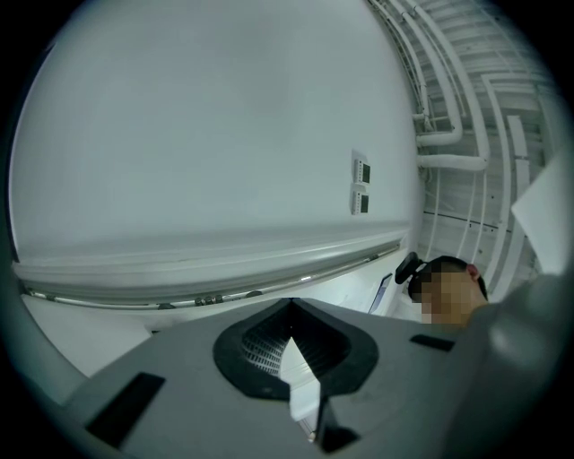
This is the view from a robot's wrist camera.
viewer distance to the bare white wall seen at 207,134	214 mm
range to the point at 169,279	216 mm
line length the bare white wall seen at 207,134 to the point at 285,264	348 mm
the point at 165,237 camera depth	212 mm
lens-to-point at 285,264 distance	338 mm
